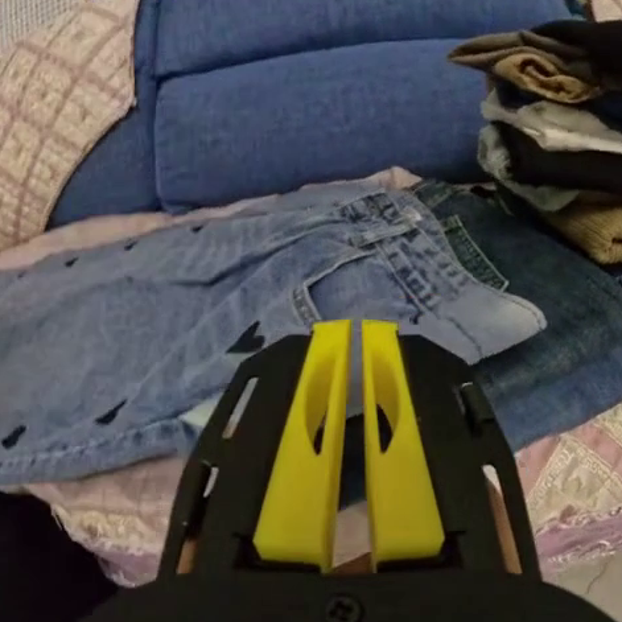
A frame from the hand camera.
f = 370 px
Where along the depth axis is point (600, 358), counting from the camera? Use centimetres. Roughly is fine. 35cm
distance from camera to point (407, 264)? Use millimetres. 479mm
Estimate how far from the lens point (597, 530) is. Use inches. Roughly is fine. 14in
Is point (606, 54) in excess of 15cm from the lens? yes
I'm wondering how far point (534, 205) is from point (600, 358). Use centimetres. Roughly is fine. 27cm
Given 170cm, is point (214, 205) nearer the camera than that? yes
